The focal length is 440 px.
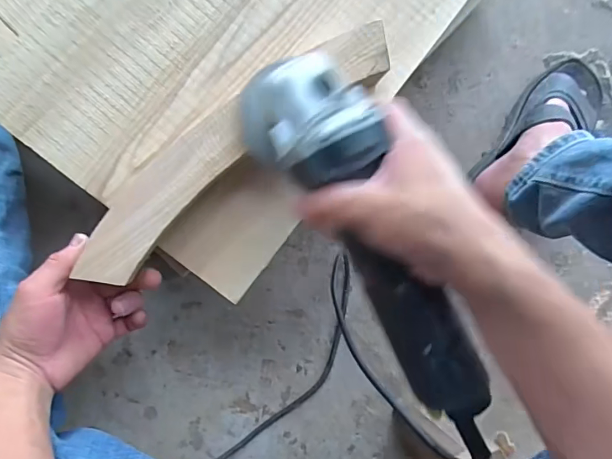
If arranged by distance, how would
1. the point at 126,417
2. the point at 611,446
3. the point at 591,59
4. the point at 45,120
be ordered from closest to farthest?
1. the point at 611,446
2. the point at 45,120
3. the point at 126,417
4. the point at 591,59

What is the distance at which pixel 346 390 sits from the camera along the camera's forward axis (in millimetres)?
568

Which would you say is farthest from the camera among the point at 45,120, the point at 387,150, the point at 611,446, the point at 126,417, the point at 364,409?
the point at 364,409

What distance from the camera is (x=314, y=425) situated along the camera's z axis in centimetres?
56.1

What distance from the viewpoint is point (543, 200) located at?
18.72 inches

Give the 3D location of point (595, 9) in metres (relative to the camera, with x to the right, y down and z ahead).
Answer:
(0.402, -0.309, 0.666)

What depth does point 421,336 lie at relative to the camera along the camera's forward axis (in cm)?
29.5

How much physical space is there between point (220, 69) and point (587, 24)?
0.553 metres

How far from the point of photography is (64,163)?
0.378 metres

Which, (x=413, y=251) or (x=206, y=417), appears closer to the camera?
(x=413, y=251)

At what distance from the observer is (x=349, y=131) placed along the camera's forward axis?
11.18 inches

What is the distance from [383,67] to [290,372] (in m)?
0.370

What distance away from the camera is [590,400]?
0.753 ft

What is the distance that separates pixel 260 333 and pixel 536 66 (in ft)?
1.718

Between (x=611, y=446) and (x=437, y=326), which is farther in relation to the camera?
(x=437, y=326)

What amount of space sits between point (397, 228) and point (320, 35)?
0.250 metres

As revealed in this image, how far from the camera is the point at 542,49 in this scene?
0.649 metres

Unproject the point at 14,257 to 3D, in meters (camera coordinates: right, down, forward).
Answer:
(-0.272, 0.026, 0.389)

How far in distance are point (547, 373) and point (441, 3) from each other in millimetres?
363

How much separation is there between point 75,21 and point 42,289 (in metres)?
0.246

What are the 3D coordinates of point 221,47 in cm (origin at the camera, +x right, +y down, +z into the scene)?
(-8.0, -16.9, 40.9)

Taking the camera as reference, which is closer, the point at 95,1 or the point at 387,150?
the point at 387,150

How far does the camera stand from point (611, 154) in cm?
42.6
